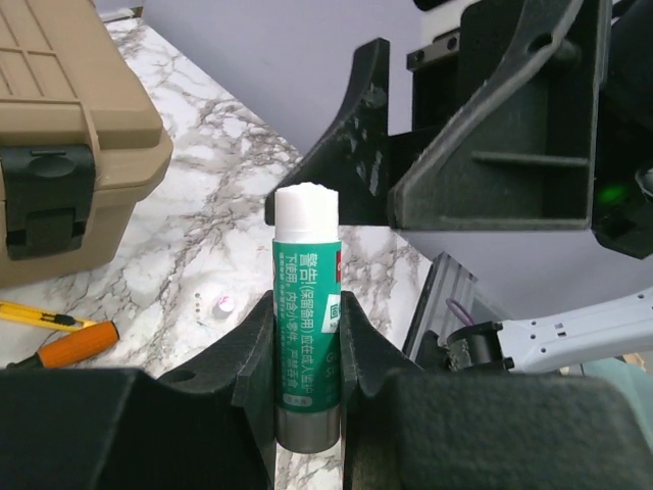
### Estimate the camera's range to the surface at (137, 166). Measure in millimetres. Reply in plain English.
In this image, the depth of the surface at (137, 166) is roughly 303 millimetres.

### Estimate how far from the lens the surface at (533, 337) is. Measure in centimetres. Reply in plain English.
The camera is separated from the surface at (533, 337) by 45.9 centimetres.

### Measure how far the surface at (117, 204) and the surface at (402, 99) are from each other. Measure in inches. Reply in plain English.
The vector from the surface at (117, 204) to the surface at (402, 99) has a length of 19.6 inches.

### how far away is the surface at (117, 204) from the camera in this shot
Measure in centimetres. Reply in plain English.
The surface at (117, 204) sits 30.8 centimetres from the camera.

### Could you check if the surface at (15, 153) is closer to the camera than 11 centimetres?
no

